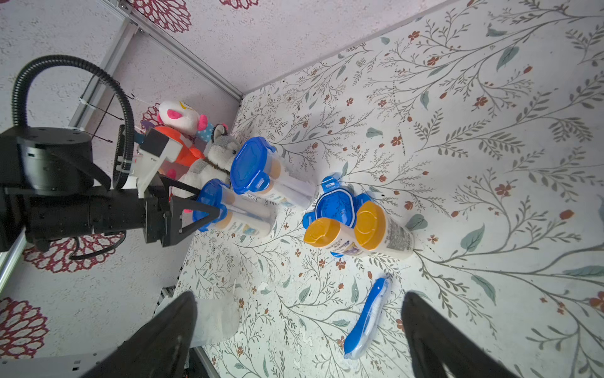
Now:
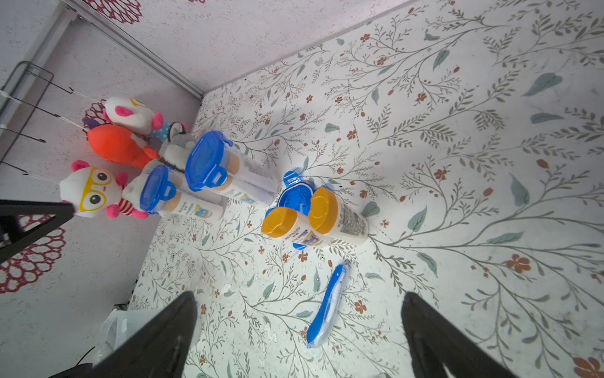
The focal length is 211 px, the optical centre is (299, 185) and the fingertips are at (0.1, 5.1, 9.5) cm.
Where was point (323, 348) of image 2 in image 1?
[361, 360]
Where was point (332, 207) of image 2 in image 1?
[380, 224]
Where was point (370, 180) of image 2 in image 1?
[416, 190]
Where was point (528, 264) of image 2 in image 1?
out of view
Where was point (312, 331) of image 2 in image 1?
[349, 341]
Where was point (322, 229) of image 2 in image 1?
[369, 245]
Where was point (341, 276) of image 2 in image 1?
[383, 290]
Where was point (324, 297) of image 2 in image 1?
[363, 309]
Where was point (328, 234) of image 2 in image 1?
[374, 250]
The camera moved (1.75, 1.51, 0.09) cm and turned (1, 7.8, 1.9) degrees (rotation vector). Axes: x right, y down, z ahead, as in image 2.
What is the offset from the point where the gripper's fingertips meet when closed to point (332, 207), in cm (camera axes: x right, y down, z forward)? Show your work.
In image 1: (380, 224)
Lens distortion: small
With the camera's turn undone = (380, 224) rotated by (-1, -7.8, -1.9) degrees = (350, 224)
Parallax in x = 350 - 332 = 18 px
Pixels from centre = 350 - 299 = 51 px
Depth = (focal length · move right - pixels from centre · move ahead) / parallax = (211 · 1.75 - 51 · 0.09) / 18 = (369.25 - 4.59) / 18 = 364.66 / 18 = 20.3 cm
Right of the camera = (x - centre x) · depth / focal length = (332 - 299) · 20.3 / 211 = 3.2 cm
Down from the camera = (y - centre y) · depth / focal length = (207 - 185) · 20.3 / 211 = 2.1 cm
Offset = (right, down, depth) - fingertips = (3.2, 2.1, 20.3) - (0.1, 5.1, 9.5) = (3.1, -3.0, 10.8) cm
Between the fingers? no
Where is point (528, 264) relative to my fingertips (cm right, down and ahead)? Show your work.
In image 1: out of view, so can't triangulate
Depth ≈ 19.9 cm
Right of the camera ≈ 21.6 cm
Down from the camera ≈ 7.0 cm
Offset = (right, down, depth) - fingertips = (21.6, 7.0, 19.9) - (0.1, 5.1, 9.5) = (21.5, 1.9, 10.4) cm
Between the fingers? no
